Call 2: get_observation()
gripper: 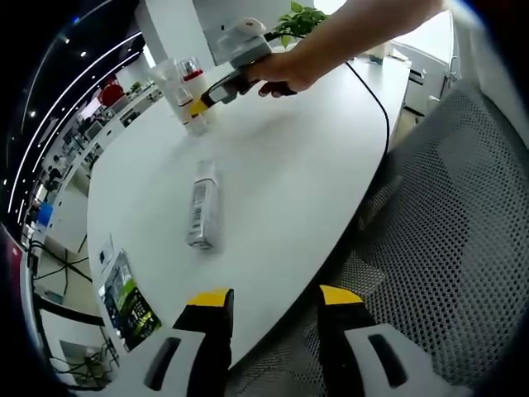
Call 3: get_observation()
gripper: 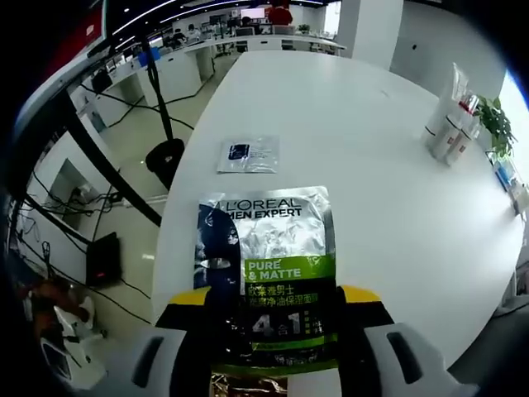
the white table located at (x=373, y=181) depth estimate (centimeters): 16.7
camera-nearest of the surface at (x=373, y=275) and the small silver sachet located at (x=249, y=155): surface at (x=373, y=275)
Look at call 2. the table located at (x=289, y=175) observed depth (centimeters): 21.6
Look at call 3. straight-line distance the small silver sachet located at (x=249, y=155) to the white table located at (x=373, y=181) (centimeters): 13.9
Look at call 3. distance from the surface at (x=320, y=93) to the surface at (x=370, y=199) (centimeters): 25.0
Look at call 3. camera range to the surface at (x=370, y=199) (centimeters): 15.6
